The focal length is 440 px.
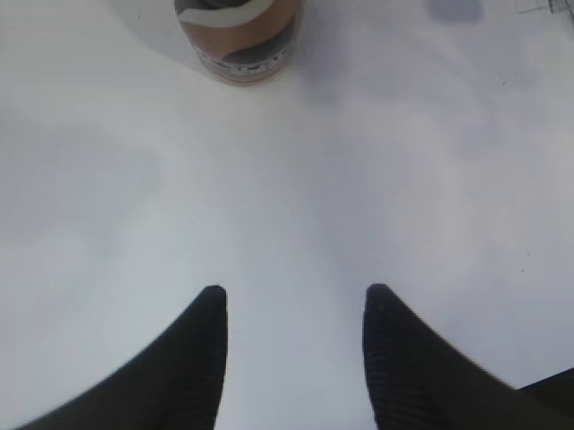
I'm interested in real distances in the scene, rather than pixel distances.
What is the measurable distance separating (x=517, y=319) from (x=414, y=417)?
0.848ft

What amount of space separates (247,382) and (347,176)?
5.89 inches

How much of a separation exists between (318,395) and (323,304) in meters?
0.061

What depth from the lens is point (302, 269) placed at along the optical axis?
0.287 m

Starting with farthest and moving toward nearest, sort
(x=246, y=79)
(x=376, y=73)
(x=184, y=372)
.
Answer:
(x=376, y=73), (x=246, y=79), (x=184, y=372)

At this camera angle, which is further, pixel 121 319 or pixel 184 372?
pixel 121 319

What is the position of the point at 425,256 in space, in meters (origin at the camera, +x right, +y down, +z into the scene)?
(0.090, 0.037, 0.290)

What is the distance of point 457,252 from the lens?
0.956ft

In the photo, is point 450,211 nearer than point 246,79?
No

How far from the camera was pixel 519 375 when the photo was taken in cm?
30.1

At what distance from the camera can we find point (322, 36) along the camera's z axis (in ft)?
0.905

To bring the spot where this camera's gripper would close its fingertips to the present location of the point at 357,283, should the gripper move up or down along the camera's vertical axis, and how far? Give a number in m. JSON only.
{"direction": "down", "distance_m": 0.023}

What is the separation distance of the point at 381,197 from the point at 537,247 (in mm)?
110

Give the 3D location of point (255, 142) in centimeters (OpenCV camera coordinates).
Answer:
(-2.1, -3.6, 27.9)

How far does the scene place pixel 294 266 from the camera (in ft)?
0.939

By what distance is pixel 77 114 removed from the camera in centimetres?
27.1

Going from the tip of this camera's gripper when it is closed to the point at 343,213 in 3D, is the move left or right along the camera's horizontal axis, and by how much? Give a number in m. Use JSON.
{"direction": "right", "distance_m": 0.033}

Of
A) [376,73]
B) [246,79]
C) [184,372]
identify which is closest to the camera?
[184,372]

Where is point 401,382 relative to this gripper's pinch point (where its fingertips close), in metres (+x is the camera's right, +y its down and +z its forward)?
(0.020, 0.004, -0.033)

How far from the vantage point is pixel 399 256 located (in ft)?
0.949

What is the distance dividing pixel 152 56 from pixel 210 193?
90 millimetres

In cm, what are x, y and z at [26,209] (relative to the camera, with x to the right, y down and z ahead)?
(-16.1, 0.6, 27.3)

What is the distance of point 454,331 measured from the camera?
296 mm

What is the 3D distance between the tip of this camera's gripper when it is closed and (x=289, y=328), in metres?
0.176

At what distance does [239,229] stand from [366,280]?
0.292 ft

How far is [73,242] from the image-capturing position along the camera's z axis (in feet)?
0.908

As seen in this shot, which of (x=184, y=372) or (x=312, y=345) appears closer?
(x=184, y=372)
